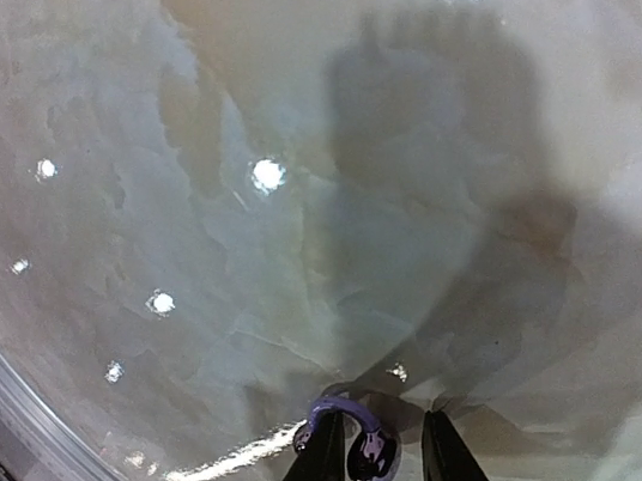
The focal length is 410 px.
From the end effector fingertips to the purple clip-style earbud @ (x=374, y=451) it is 7 millimetres.
